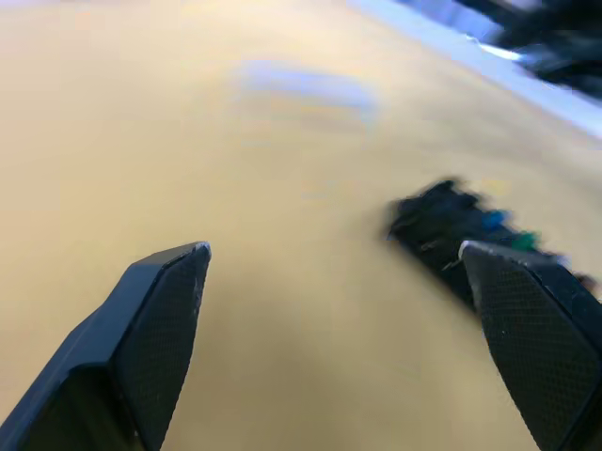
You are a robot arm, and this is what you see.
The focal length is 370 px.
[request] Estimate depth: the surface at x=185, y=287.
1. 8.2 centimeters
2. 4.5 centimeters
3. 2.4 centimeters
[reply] 1. 8.2 centimeters
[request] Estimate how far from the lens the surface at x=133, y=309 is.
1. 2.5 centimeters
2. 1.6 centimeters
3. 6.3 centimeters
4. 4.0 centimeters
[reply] 3. 6.3 centimeters
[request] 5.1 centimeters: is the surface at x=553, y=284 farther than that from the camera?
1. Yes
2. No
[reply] 1. Yes
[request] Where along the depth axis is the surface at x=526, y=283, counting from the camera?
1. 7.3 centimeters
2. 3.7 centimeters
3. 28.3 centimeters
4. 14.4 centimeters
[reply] 1. 7.3 centimeters
